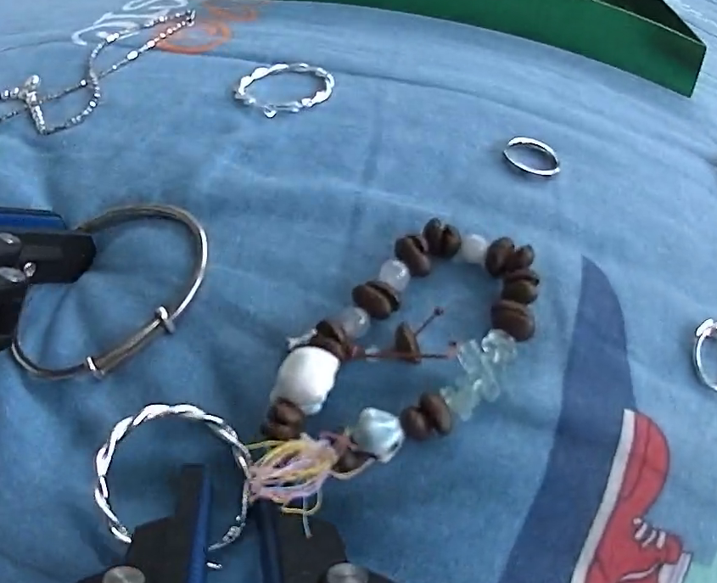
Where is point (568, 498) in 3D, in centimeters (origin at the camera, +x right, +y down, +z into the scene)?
(4.8, 4.3, 10.2)

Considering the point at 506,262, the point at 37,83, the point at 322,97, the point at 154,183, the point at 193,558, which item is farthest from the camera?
the point at 37,83

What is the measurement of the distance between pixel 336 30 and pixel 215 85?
7.6cm

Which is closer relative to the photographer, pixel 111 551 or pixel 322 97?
pixel 111 551

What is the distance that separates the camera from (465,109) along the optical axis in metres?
0.193

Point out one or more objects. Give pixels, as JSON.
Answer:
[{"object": "twisted silver hoop", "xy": [148, 426]}, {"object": "bead bracelet", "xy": [422, 314]}]

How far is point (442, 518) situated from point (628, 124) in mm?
192

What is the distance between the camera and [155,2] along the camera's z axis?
28.5 centimetres

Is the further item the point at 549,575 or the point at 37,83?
the point at 37,83

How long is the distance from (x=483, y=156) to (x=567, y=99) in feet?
0.246

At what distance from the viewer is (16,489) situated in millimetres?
98

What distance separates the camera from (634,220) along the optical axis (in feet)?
0.523

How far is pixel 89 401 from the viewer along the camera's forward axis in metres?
0.115

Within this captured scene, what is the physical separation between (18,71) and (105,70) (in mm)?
71

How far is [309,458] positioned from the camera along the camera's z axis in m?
0.099

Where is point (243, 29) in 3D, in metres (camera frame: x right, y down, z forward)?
(-0.053, -0.138, 0.244)

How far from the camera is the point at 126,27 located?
0.255 m

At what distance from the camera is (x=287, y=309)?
13.1cm
